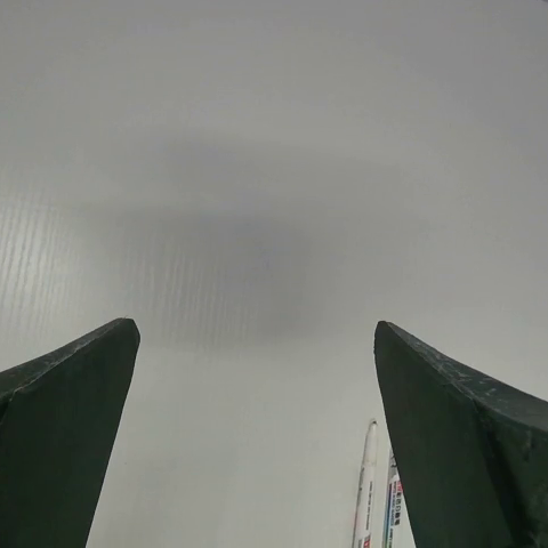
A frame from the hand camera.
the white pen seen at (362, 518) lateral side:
Right
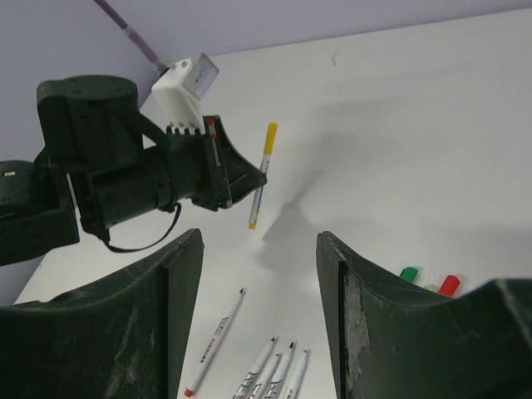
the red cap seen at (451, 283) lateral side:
Right
